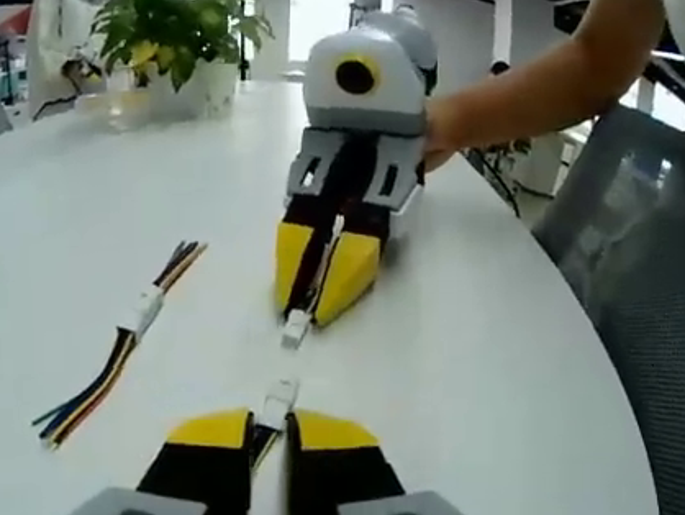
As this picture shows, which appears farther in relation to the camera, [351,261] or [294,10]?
[294,10]

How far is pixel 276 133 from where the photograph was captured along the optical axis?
0.525 metres

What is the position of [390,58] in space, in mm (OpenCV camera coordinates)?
(33, -112, 174)

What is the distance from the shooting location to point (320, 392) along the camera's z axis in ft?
0.457

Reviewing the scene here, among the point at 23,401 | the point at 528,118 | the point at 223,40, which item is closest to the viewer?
the point at 23,401

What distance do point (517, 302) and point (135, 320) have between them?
233 mm

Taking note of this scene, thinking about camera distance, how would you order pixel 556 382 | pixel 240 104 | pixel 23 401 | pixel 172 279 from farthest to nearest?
pixel 240 104 > pixel 172 279 > pixel 556 382 > pixel 23 401

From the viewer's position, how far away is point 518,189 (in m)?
3.922

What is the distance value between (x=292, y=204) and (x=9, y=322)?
185 millimetres

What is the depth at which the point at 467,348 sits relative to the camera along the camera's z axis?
0.173m

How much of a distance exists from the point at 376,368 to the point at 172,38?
64.0 centimetres

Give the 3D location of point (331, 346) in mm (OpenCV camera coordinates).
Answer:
(-4, 43, 163)

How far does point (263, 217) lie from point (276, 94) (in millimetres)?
948

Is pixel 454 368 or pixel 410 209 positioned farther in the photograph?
pixel 410 209

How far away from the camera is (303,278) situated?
0.582 feet

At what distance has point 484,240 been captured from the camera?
288 mm

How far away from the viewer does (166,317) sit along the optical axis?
0.160 m

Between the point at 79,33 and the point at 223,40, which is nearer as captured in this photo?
the point at 223,40

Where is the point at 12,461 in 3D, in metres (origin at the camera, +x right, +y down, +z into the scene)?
(-0.122, 0.084, 0.068)

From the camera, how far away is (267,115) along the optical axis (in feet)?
2.188

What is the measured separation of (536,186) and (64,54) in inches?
186.27

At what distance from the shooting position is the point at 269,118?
642 mm

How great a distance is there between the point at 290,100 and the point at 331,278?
871 mm
